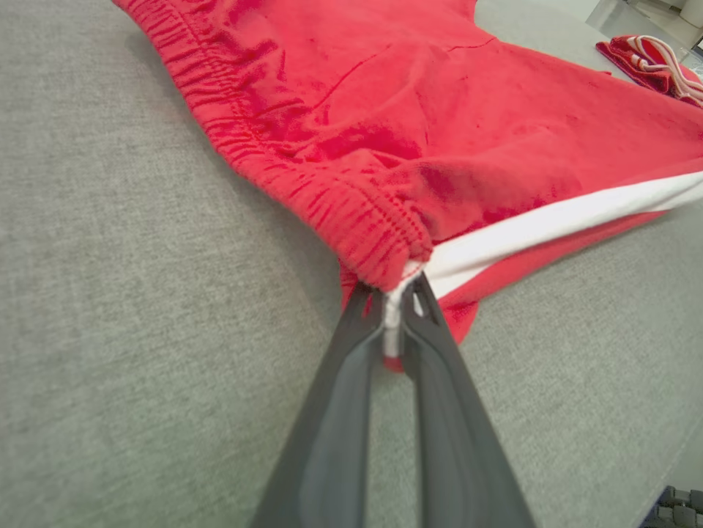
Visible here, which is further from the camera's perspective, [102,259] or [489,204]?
[489,204]

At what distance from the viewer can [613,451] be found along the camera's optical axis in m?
0.130

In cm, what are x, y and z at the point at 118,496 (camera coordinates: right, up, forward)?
(-5.4, -5.4, 8.7)

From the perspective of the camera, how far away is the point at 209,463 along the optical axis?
94mm

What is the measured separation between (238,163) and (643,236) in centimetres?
22.8

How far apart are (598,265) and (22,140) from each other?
0.247m

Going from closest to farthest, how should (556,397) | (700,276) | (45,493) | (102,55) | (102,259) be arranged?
1. (45,493)
2. (102,259)
3. (556,397)
4. (102,55)
5. (700,276)

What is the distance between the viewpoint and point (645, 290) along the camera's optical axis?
177 millimetres

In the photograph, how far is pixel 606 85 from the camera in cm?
22.5

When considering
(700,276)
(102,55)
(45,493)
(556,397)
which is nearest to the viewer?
(45,493)

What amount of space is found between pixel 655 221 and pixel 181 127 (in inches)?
10.74

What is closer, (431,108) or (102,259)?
(102,259)

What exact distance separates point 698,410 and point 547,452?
0.103 metres

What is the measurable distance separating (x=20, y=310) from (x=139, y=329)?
3.0cm

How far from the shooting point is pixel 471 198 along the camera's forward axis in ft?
0.438

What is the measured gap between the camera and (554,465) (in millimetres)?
121

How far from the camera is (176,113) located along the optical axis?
14.6cm

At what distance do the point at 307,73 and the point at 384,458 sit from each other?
16.3cm

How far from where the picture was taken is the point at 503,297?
0.145 m

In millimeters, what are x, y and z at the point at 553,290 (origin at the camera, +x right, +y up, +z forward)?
(92, -12, 156)

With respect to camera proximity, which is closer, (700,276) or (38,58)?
(38,58)

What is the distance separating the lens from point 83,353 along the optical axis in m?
0.098

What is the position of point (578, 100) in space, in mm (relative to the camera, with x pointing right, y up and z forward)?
(156, 112, 227)
